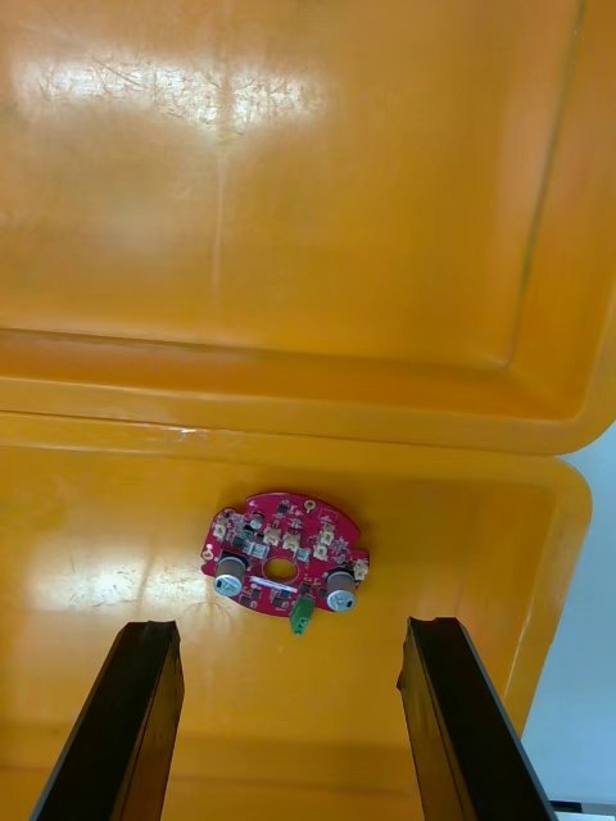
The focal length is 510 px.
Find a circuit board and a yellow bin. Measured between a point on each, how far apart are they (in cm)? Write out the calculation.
Circuit board: at (308, 540), depth: about 27.6 cm
Yellow bin: at (372, 263), depth: about 24.7 cm
Gap in the image plane: about 14.7 cm
Depth gap = 27.6 - 24.7 = 2.9 cm
Total distance = sqrt(gap in the image plane^2 + depth gap^2) = sqrt(14.7^2 + 2.9^2) = 15.0 cm
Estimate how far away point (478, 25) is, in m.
0.216
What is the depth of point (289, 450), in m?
0.207
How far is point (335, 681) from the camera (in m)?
0.325
